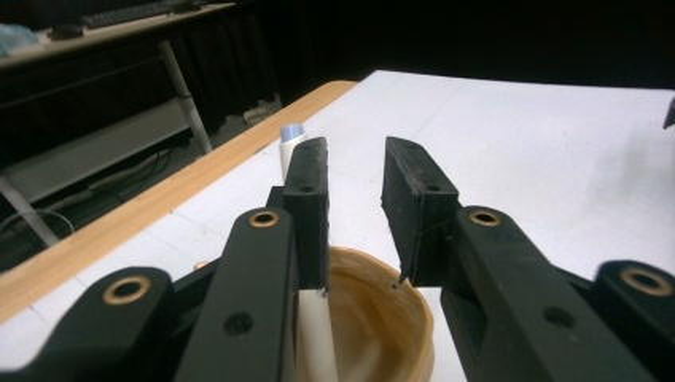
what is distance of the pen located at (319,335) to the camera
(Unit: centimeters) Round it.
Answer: About 14 cm from the camera.
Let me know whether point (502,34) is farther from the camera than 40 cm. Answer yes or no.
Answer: yes
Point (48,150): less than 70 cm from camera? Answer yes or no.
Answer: no
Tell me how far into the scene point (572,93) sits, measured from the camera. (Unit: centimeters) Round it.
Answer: Point (572,93) sits about 42 cm away.
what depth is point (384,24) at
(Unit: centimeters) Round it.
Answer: Maybe 113 cm.
